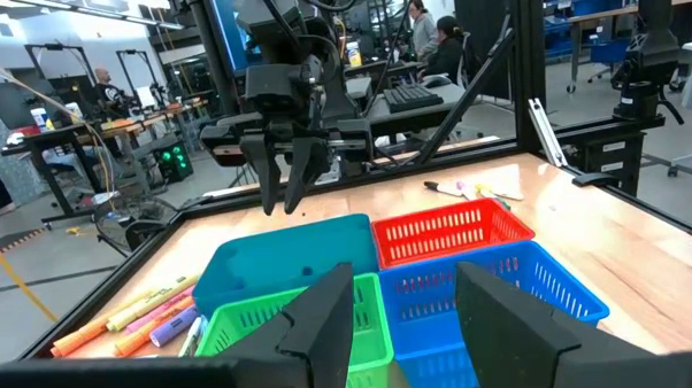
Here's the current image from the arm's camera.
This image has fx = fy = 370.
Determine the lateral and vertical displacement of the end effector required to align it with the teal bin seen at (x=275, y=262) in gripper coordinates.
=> 12.5 centimeters to the left and 16.4 centimeters down
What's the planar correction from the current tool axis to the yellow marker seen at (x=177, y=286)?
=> 25.1 centimeters to the left and 19.6 centimeters down
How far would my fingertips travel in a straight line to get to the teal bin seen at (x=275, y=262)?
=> Around 37.8 centimeters
